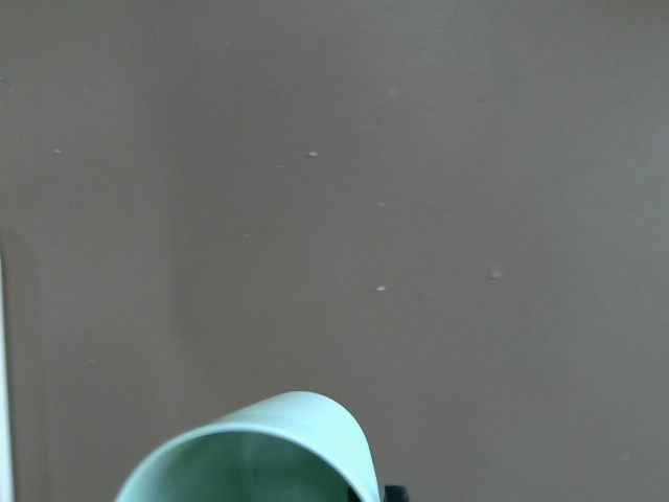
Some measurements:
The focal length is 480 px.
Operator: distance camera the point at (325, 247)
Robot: 26.0 centimetres
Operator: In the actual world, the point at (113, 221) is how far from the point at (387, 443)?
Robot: 19.4 centimetres
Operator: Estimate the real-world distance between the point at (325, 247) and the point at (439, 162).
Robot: 7.6 centimetres
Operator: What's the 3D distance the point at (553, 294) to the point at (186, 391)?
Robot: 19.9 centimetres
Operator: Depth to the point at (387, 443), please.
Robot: 24.8 centimetres
